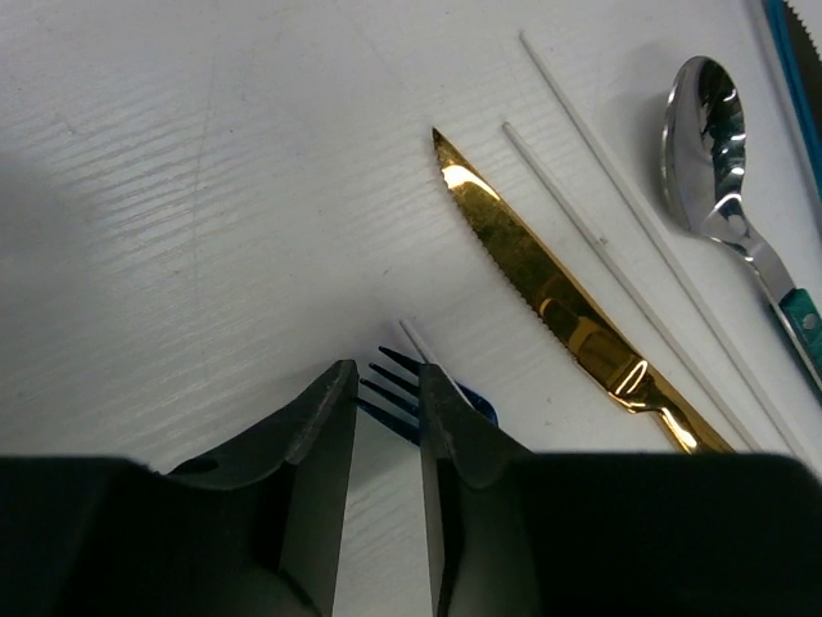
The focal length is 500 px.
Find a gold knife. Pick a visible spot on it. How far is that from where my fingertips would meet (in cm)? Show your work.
Where the fingertips would meet: pixel (387, 373), depth: about 14.9 cm
Gold knife: pixel (567, 309), depth: about 16.8 cm
Forward = object depth - fingertip depth = 16.8 - 14.9 = 1.9 cm
Right of the fingertips: about 5.9 cm
Down from the fingertips: about -1.9 cm
Straight-line distance = sqrt(forward^2 + right^2 + down^2) = sqrt(1.9^2 + 5.9^2 + (-1.9)^2) = 6.5 cm
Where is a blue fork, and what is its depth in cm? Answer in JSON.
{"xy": [403, 427], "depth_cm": 15.8}
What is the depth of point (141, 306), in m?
0.14
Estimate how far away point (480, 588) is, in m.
0.06
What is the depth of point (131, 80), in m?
0.13
